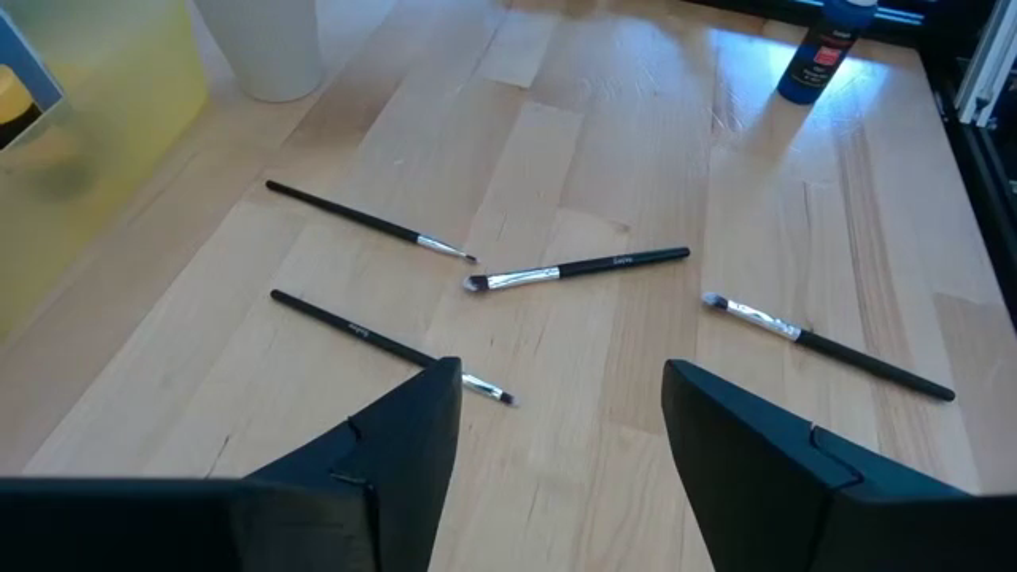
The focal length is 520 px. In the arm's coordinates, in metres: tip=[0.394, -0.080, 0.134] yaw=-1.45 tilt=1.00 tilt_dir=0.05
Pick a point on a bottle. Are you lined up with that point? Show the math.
Bottle: at (831, 37)
Where the gripper would land if lowered straight down: (502, 528)
Gap right in the picture ≈ 0.228 m
Gap up in the picture ≈ 0.318 m
Picture right, in the arm's axes = (cos(yaw), sin(yaw)) = (cos(-1.45), sin(-1.45)) = (0.121, -0.993)
Picture up, in the arm's axes = (-sin(yaw), cos(yaw)) = (0.993, 0.121)
Move = gap right × picture right + gap up × picture up = 0.228 × (0.121, -0.993) + 0.318 × (0.993, 0.121) = (0.343, -0.188) m
Target = tip + move = (0.394, -0.080) + (0.343, -0.188) = (0.737, -0.268) m
Length of the move = √(0.343² + (-0.188)²) = 0.391 m
Lined up (within 0.02 m)? 0.391 ≥ 0.02, so no
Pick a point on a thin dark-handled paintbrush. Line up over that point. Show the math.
Thin dark-handled paintbrush: at (305, 197)
Where the gripper would land if lowered straight down: (502, 528)
Gap right in the picture ≈ -0.124 m
Gap up in the picture ≈ 0.183 m
Picture right, in the arm's axes = (cos(yaw), sin(yaw)) = (cos(-1.45), sin(-1.45)) = (0.121, -0.993)
Picture up, in the arm's axes = (-sin(yaw), cos(yaw)) = (0.993, 0.121)
Move = gap right × picture right + gap up × picture up = -0.124 × (0.121, -0.993) + 0.183 × (0.993, 0.121) = (0.167, 0.145) m
Target = tip + move = (0.394, -0.080) + (0.167, 0.145) = (0.561, 0.065) m
Length of the move = √(0.167² + 0.145²) = 0.221 m
Lined up already (within 0.02 m)? 0.221 ≥ 0.02, so no
